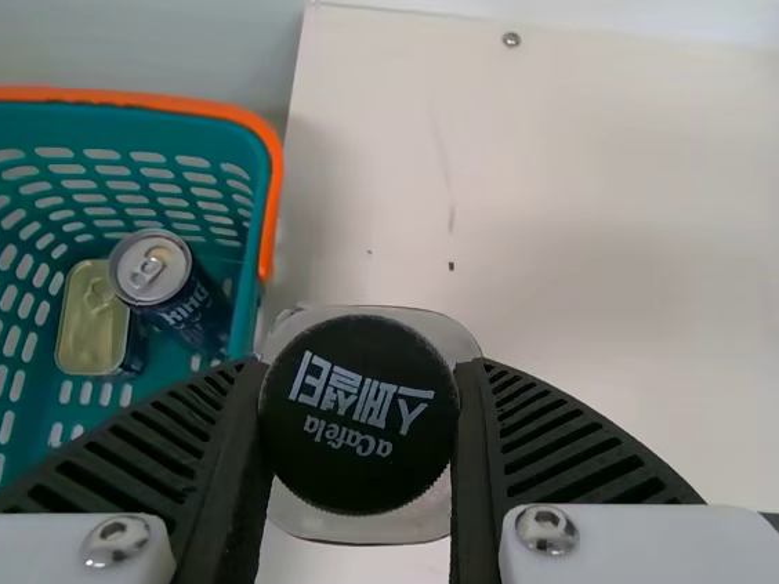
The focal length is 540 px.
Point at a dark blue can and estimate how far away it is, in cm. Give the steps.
Location: (170, 283)
Opposite edges: (149, 320), (202, 267)
Size in the image = √((202 − 149)² + (320 − 267)²) = 75 px
Physical size ≈ 5.0 cm
Depth = focal length × physical size ÷ size in the image = 540 × 5.0 ÷ 75 = 36.0 cm
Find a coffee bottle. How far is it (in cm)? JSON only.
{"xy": [359, 416], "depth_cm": 10.3}
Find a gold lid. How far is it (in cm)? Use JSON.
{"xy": [93, 325], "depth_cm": 44.5}
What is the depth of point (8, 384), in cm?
43.3
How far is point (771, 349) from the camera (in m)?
0.38
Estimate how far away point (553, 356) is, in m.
0.36
